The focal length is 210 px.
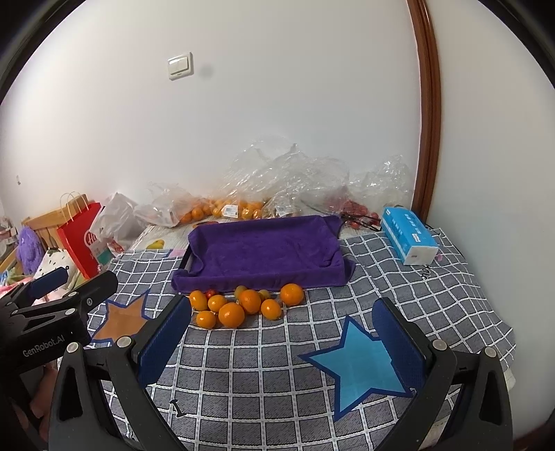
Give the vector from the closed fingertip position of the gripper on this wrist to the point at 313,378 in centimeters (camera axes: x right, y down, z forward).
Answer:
(4.2, 15.5, 11.1)

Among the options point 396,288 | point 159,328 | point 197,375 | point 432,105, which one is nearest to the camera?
point 159,328

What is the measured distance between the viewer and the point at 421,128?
0.538 meters

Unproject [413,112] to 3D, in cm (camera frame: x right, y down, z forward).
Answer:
(43.5, -40.9, 51.6)

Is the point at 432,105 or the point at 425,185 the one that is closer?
the point at 432,105

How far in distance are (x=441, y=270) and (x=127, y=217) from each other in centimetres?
95.9

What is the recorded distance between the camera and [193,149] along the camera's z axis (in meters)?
0.616

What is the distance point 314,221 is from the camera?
1.762ft

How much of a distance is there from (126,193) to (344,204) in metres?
0.830

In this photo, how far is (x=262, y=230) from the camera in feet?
1.807

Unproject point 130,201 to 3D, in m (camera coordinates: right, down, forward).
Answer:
(-0.628, -0.148, 0.715)

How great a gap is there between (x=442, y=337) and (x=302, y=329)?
0.241 meters

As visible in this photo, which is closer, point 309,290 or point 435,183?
point 309,290

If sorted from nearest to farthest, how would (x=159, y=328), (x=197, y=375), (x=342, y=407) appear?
(x=159, y=328) < (x=342, y=407) < (x=197, y=375)

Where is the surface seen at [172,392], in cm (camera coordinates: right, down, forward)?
(-15.5, 22.2, 21.3)

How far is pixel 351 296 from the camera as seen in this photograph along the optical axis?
359 millimetres

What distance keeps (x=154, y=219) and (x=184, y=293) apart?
0.286 m

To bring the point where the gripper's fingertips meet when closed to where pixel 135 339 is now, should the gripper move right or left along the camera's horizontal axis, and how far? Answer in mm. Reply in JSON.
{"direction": "left", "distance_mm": 60}

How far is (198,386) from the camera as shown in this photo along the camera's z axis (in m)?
0.230

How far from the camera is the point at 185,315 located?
0.324ft

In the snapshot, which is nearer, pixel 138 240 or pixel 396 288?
pixel 396 288

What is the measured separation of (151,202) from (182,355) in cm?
42.7

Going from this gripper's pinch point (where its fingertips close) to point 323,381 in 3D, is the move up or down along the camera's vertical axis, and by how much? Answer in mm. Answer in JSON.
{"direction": "down", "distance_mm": 158}

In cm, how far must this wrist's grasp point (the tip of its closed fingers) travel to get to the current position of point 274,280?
25.5

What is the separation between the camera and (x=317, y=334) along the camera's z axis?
30.5 centimetres

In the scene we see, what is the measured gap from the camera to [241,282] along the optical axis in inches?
14.88

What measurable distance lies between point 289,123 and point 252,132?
0.372 feet
